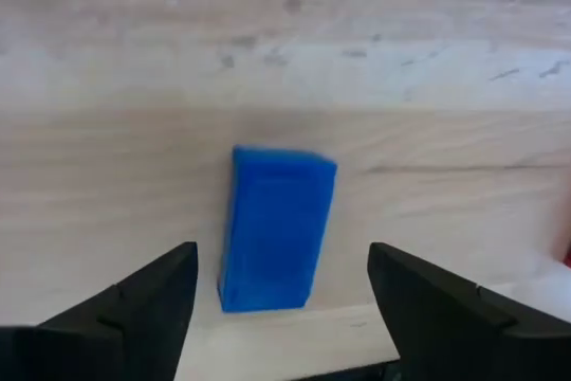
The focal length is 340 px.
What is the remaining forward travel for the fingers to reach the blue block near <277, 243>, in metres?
I'd say 0.015m.
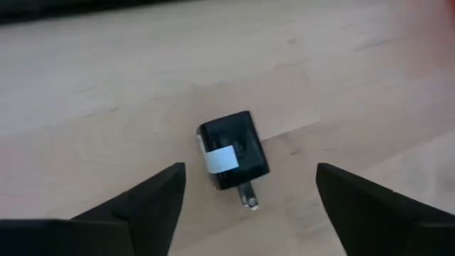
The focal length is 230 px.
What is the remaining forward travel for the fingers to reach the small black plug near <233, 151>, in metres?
I'd say 0.017m.
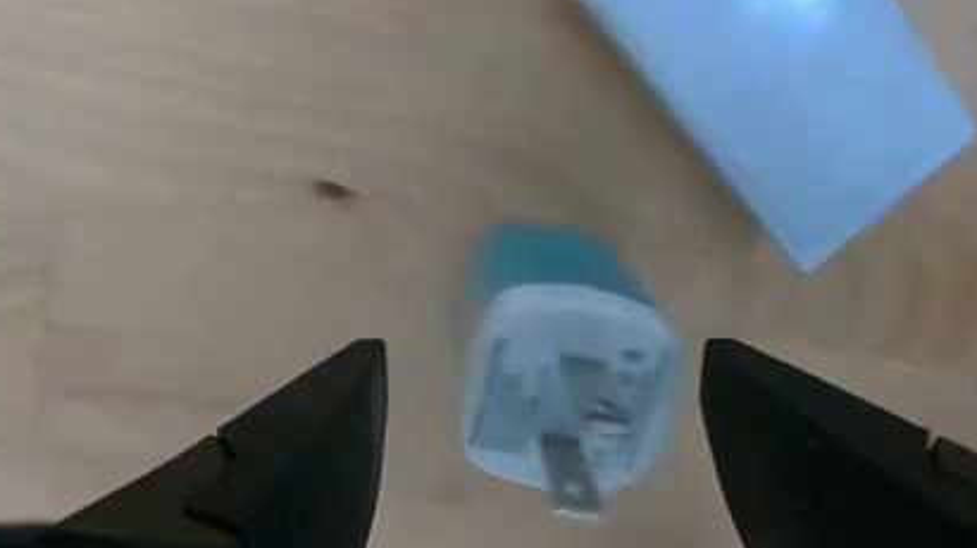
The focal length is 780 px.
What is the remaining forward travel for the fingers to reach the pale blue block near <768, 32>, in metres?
I'd say 0.028m.
